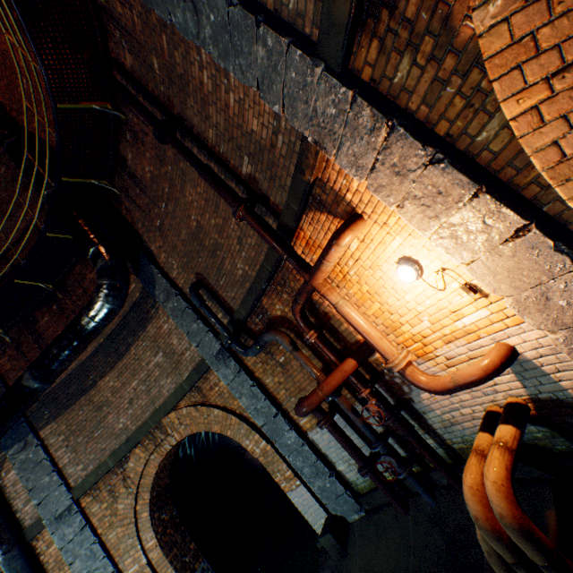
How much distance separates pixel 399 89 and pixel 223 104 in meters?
2.64

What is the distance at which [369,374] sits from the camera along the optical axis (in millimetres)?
4598

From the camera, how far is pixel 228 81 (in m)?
3.55

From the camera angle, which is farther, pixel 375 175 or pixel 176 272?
pixel 176 272

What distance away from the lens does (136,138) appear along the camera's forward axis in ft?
19.9

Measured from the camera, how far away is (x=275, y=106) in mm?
2953

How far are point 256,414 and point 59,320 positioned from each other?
6.46 metres

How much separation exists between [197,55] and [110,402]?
26.3 ft

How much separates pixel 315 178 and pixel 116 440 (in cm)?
810

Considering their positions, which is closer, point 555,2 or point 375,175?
point 555,2

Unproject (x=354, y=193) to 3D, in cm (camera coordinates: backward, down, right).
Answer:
(-314, -102, 74)

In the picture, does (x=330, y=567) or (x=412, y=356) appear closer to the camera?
(x=412, y=356)

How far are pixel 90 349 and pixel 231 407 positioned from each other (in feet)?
14.6

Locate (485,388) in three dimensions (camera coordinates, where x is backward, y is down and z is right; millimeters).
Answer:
(-3322, 1178, 2310)

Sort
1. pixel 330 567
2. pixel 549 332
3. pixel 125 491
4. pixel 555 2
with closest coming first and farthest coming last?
1. pixel 555 2
2. pixel 549 332
3. pixel 330 567
4. pixel 125 491

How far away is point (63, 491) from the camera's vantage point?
689 cm

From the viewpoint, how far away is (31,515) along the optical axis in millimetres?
6809

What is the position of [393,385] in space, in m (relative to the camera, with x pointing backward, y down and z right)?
(-4.37, 1.51, 1.63)

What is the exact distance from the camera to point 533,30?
4.34ft

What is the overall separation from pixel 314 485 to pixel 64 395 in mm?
6924

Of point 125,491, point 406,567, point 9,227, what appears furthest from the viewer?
point 9,227

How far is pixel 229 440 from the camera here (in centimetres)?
1284

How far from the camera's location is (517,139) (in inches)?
64.6
